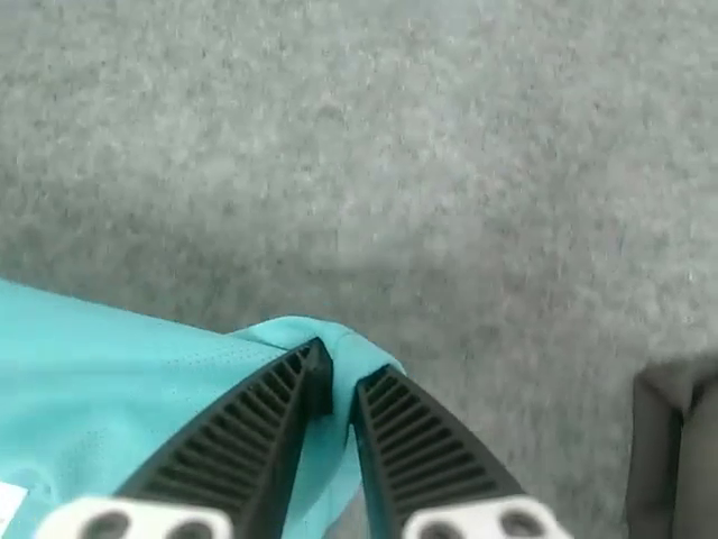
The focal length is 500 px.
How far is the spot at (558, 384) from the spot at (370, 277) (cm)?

9.4

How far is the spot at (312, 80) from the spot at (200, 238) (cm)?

9.7

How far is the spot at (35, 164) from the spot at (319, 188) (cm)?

12.9

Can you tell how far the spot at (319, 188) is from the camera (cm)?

23.7

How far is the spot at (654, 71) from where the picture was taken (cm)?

26.7

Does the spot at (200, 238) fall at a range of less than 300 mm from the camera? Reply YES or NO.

YES.

